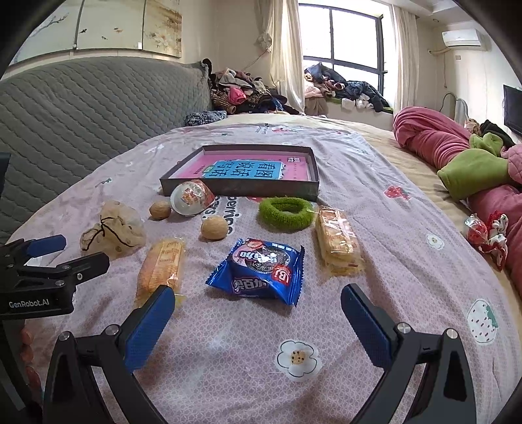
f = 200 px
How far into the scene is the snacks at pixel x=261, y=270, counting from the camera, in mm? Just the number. 165
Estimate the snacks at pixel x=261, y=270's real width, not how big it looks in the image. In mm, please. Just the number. 74
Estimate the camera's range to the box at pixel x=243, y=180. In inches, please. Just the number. 13.1
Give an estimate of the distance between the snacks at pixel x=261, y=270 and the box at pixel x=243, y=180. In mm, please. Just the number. 204
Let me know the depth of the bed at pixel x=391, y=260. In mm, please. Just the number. 196
